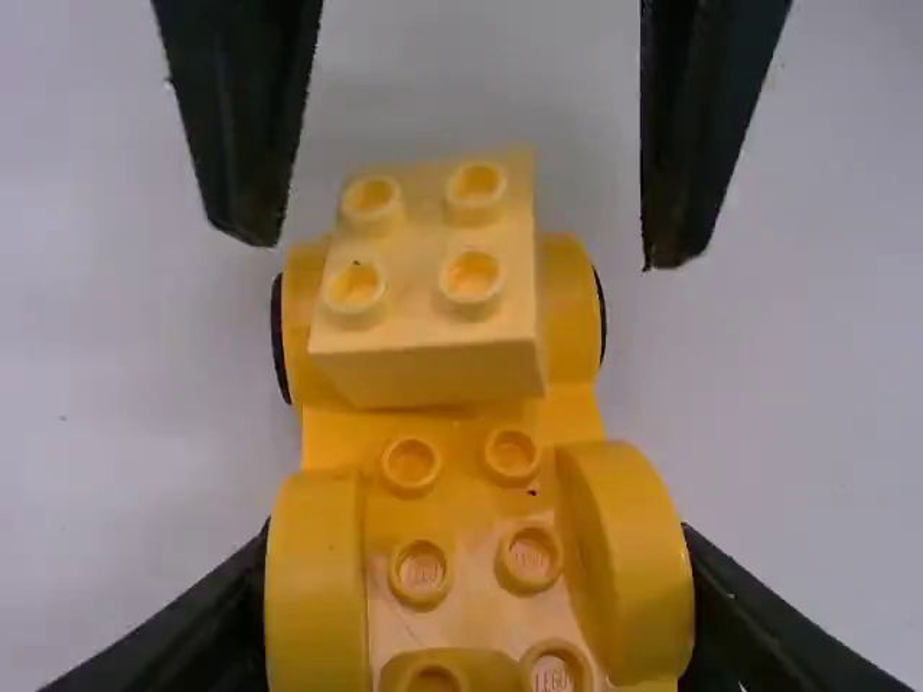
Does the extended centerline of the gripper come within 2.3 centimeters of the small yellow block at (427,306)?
Nope.
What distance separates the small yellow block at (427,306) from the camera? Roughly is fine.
Somewhere near 8 centimeters.
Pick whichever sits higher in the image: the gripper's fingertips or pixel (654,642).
The gripper's fingertips are higher in the image.
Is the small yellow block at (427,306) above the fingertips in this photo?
Yep.
